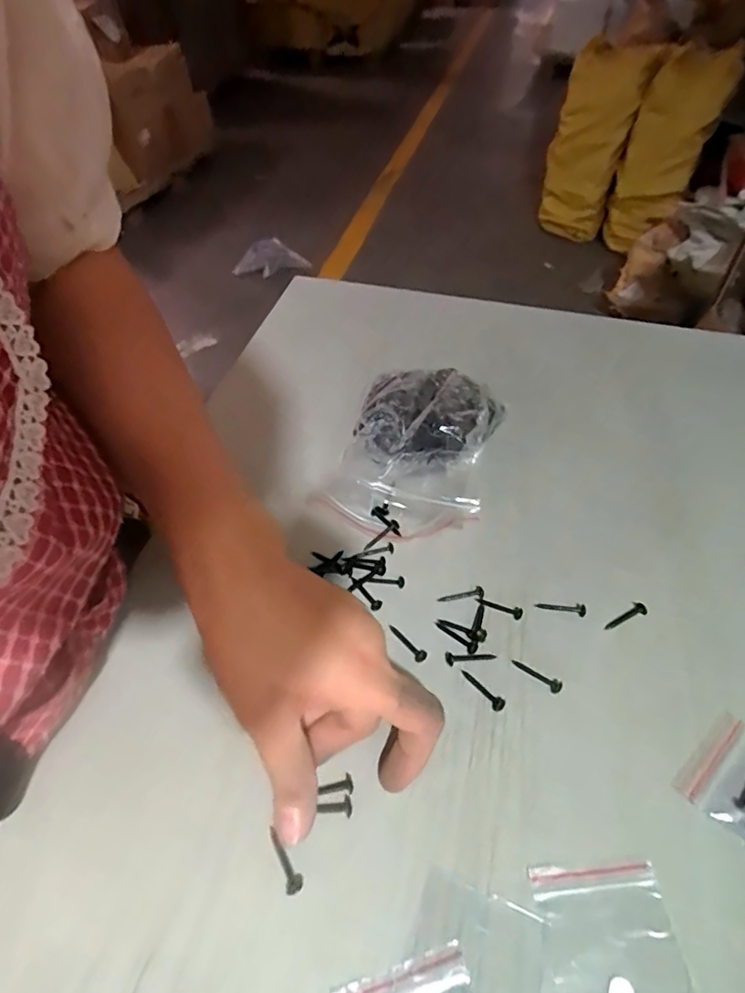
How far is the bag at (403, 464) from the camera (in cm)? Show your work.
Endpoints: (449, 367), (376, 532)
True span: about 13.4 cm
Span in the image = sqrt((449 - 376)^2 + (532 - 367)^2) = 180 px
Focal length: about 550 px
Distance from the camera = focal length * true span / span in the image = 550 * 13.4 / 180 = 40.9 cm
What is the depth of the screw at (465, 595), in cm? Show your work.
Endpoints: (437, 602), (483, 589)
True span: about 3.1 cm
Span in the image = sqrt((483 - 437)^2 + (602 - 589)^2) = 48 px
Distance from the camera = focal length * true span / span in the image = 550 * 3.1 / 48 = 35.5 cm
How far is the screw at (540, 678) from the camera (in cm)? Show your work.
Endpoints: (511, 660), (561, 690)
True span: about 3.4 cm
Span in the image = sqrt((561 - 511)^2 + (690 - 660)^2) = 58 px
Distance from the camera = focal length * true span / span in the image = 550 * 3.4 / 58 = 32.2 cm
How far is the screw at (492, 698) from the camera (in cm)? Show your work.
Endpoints: (461, 673), (504, 706)
True span: about 3.2 cm
Span in the image = sqrt((504 - 461)^2 + (706 - 673)^2) = 54 px
Distance from the camera = focal length * true span / span in the image = 550 * 3.2 / 54 = 32.6 cm
